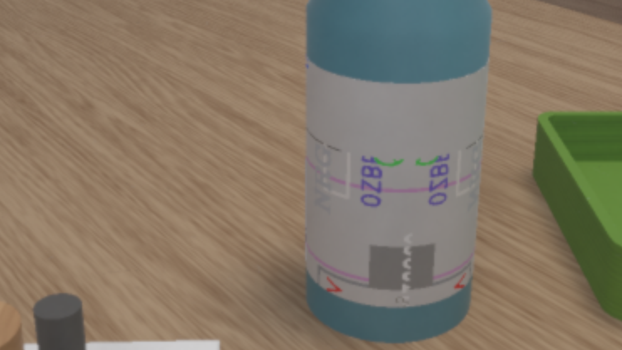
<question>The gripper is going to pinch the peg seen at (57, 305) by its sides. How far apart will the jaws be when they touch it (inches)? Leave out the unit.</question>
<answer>0.4</answer>
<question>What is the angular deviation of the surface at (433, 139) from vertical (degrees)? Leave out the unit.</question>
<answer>0</answer>
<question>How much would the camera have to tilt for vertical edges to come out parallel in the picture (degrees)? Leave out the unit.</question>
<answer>25</answer>
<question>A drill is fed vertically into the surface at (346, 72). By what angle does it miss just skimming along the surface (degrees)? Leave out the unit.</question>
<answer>1</answer>
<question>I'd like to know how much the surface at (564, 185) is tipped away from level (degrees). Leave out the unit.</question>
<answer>90</answer>
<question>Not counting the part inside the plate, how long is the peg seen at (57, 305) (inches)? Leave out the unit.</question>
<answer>1.4</answer>
